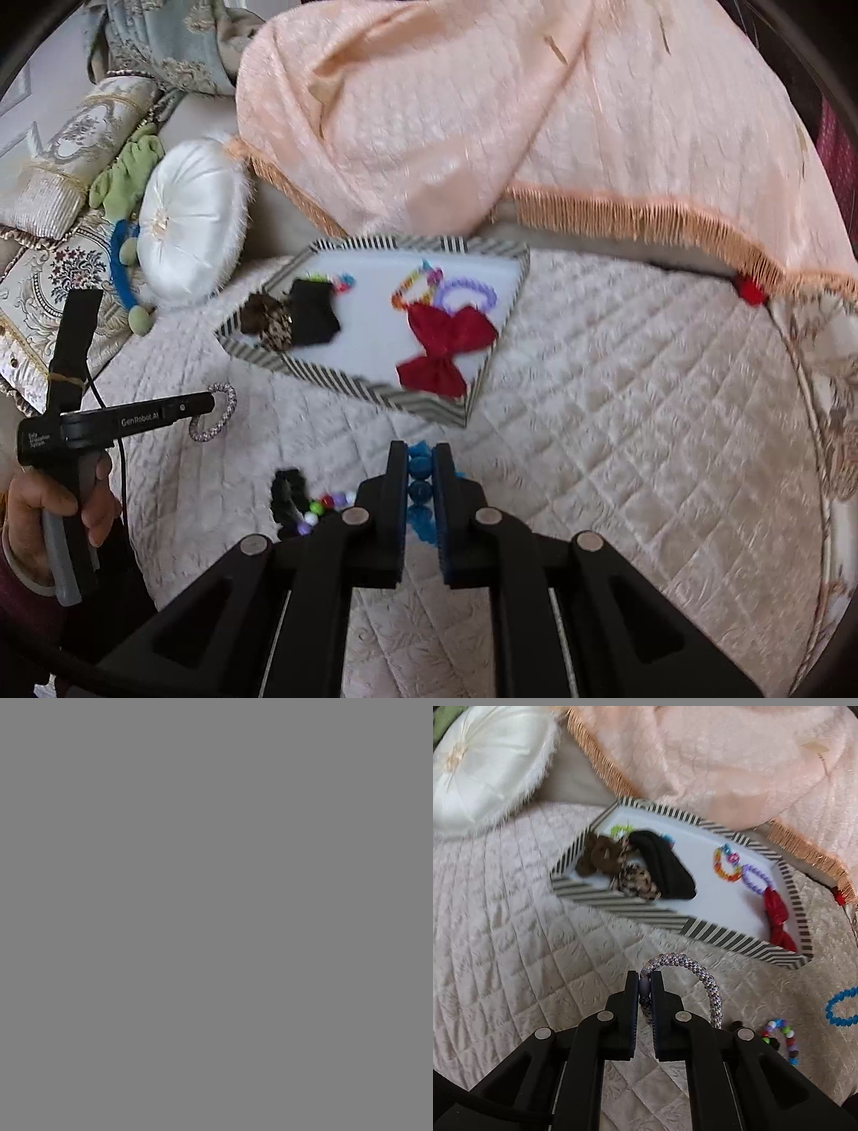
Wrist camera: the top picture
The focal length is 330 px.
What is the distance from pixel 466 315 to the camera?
0.295 metres

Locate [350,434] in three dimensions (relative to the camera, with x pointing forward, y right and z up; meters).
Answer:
(0.262, -0.053, -0.055)

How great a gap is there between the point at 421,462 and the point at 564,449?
13.7 cm

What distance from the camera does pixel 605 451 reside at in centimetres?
20.1

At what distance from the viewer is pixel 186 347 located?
17.17 inches

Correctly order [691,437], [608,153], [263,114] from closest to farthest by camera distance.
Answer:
[691,437] < [608,153] < [263,114]

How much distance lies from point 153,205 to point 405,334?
65.5 cm

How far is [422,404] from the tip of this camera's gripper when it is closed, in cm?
10.8

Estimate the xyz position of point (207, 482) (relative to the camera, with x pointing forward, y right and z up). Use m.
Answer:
(0.248, -0.193, -0.108)

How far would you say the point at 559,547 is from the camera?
67mm

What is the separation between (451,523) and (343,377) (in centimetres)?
19.6

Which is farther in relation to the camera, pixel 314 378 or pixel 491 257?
pixel 491 257

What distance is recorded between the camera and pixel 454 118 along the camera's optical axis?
324mm

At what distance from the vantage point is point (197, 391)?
35.1cm

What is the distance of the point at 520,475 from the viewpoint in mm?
207

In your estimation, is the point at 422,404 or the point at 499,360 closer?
the point at 422,404

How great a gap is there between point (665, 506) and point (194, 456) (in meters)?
0.411

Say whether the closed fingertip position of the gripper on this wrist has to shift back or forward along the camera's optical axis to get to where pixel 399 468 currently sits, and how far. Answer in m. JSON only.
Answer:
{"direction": "back", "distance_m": 0.026}

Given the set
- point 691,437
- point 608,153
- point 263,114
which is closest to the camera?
point 691,437

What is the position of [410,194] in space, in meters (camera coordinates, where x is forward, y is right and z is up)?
(0.397, -0.007, 0.231)

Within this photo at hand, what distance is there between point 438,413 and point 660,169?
0.363 m

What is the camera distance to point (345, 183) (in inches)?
16.71

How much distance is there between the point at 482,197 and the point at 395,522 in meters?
0.381

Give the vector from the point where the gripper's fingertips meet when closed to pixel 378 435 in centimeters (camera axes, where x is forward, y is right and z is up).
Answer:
(12.7, -3.0, -1.8)

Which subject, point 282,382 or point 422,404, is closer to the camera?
point 422,404

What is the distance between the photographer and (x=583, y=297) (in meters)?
0.315

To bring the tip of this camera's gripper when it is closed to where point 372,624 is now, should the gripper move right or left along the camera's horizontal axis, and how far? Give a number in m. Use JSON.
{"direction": "left", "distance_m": 0.026}
